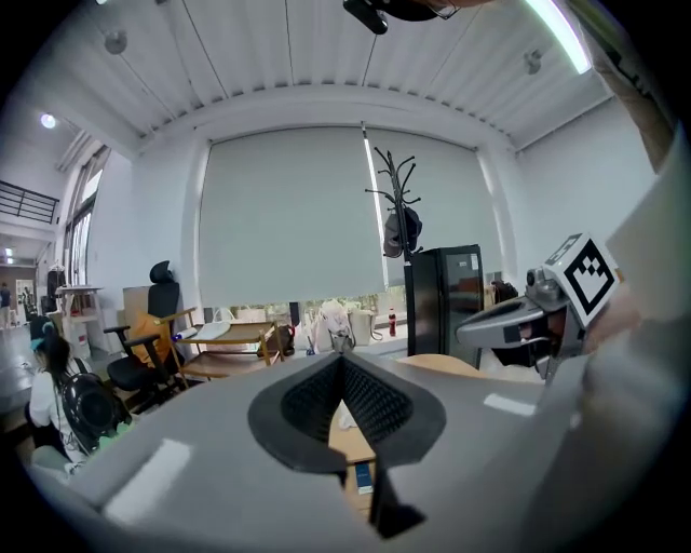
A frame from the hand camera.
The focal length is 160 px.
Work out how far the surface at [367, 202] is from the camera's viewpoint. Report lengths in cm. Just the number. 148.9
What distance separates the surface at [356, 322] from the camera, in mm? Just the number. 1259
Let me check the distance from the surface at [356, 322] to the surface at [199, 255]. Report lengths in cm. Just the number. 161.5
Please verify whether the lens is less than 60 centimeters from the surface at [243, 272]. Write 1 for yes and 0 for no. 0
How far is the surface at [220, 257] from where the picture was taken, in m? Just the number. 1.318
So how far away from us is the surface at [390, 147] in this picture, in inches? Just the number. 60.2
